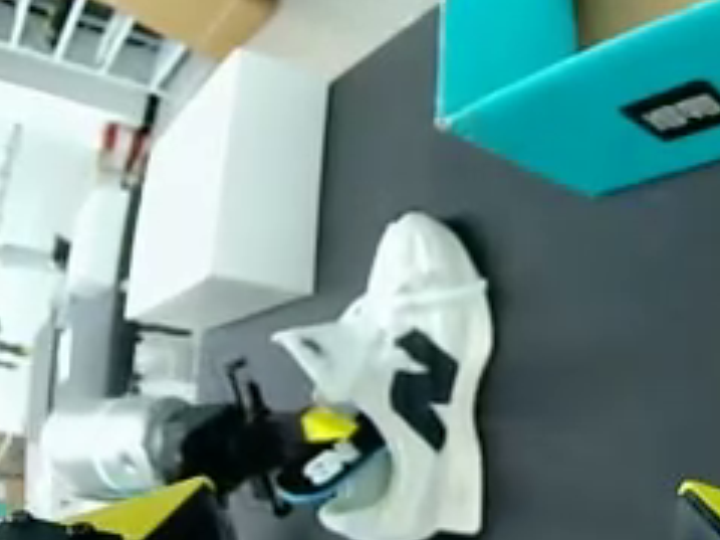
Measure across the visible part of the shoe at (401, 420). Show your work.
True size: about 23.6 cm
Edge pixels: (370, 265), (425, 537)
Size in the image = sqrt((425 - 370)^2 + (537 - 265)^2) = 278 px
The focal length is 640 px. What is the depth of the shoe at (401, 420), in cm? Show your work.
Depth = focal length * true size / size in the image = 640 * 23.6 / 278 = 54.3 cm
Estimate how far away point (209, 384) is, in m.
0.978
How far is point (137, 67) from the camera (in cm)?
456.3
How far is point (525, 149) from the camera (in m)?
0.402
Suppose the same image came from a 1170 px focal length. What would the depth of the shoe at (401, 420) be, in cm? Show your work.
Depth = focal length * true size / size in the image = 1170 * 23.6 / 278 = 99.3 cm
